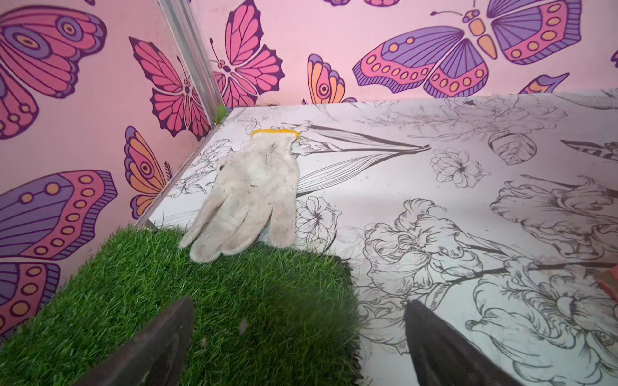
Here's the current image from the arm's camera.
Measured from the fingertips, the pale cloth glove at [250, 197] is 180 millimeters away.
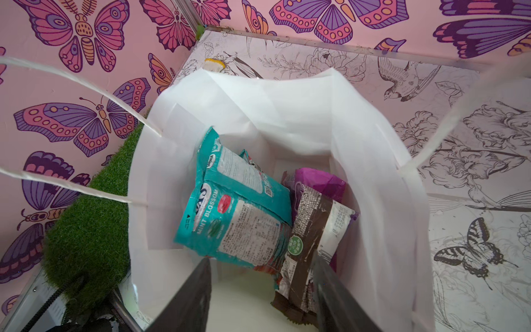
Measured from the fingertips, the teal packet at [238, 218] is 95 millimeters away.
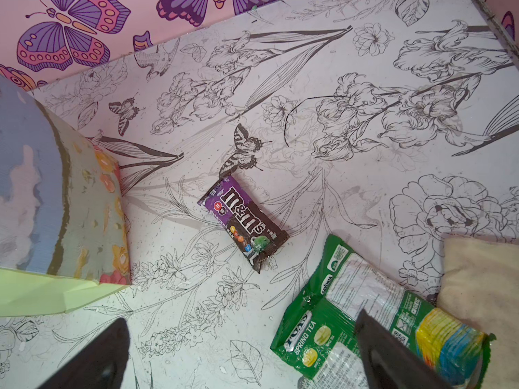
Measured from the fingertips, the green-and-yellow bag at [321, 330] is 164 millimeters away.
